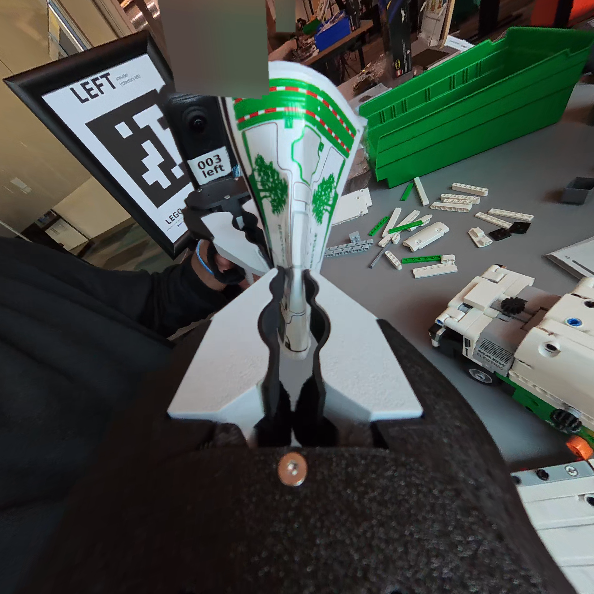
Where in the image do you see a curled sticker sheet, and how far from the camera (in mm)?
(299,180), 125 mm

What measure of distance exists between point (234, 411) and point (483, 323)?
0.658 ft

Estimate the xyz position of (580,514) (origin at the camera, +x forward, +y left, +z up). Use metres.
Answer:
(0.153, -0.174, -0.133)

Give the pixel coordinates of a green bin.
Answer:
(475, 106)

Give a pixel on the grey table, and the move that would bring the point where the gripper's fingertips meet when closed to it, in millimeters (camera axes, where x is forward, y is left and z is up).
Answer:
(402,299), offset (165, -135, -18)

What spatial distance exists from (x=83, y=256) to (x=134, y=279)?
4960 millimetres

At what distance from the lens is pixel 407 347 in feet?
0.272

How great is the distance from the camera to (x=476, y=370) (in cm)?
22.0

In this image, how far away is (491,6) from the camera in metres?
2.612

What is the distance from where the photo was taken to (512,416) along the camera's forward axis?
8.04 inches

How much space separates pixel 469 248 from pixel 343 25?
2665mm

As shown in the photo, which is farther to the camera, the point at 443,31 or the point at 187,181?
the point at 443,31

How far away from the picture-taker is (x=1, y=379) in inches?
8.46

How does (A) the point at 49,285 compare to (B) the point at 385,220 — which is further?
(B) the point at 385,220

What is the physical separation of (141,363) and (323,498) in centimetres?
34.2

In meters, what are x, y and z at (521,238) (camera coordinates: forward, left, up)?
(0.300, -0.270, 0.071)

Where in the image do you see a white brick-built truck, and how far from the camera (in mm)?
(501,340), 178 mm

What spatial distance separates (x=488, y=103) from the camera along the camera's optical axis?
370 millimetres

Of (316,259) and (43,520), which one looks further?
(43,520)

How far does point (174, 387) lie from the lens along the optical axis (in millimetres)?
70

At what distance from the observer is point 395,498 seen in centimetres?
4.5
